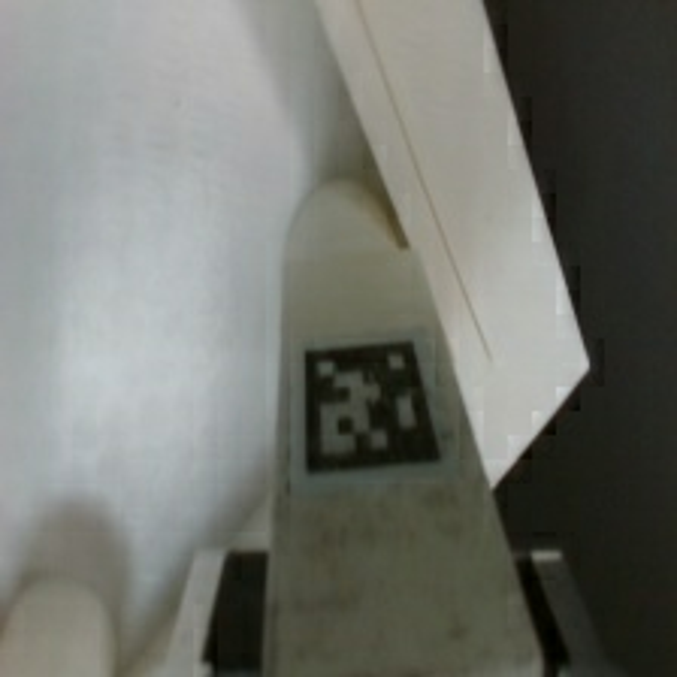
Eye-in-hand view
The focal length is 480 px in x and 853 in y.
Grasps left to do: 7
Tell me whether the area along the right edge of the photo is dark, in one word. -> Yes
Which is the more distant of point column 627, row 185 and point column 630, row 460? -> Point column 630, row 460.
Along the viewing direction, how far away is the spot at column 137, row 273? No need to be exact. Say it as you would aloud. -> One hundred thirty-two millimetres.
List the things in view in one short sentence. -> There is a pale round-tipped gripper finger with a marker, a second pale rounded tip, a long white piece with a thin line along it, a pale surface and a dark area.
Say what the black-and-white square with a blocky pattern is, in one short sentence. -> It is a printed fiducial marker tag.
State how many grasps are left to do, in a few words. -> 7 grasps
